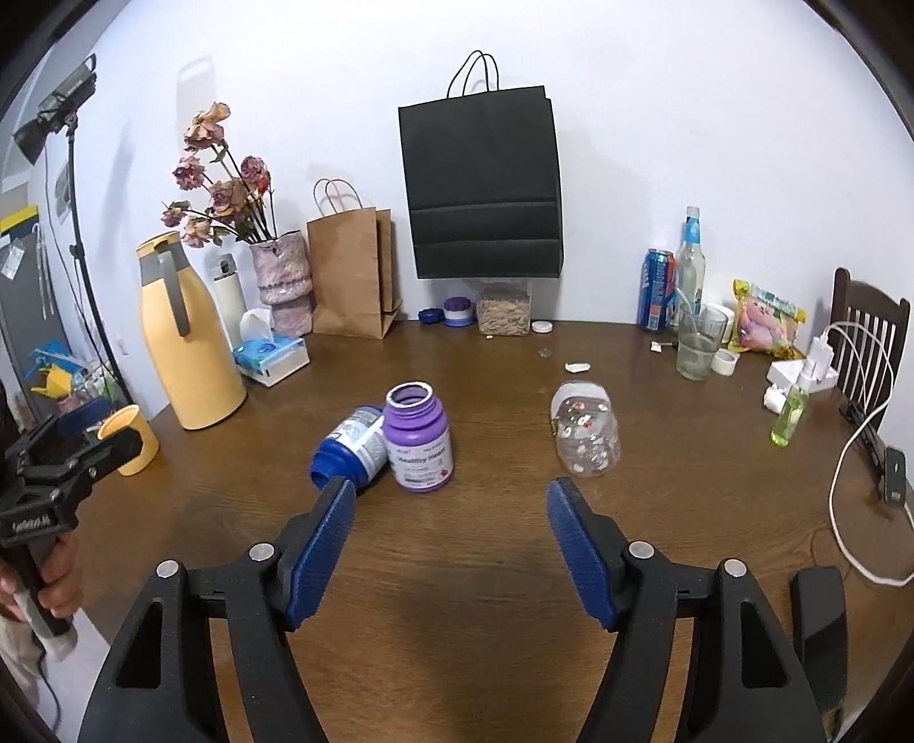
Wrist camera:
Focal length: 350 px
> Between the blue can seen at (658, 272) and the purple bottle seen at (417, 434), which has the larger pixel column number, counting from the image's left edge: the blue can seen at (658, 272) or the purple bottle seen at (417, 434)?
The blue can.
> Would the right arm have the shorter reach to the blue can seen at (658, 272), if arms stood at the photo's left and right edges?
Yes.
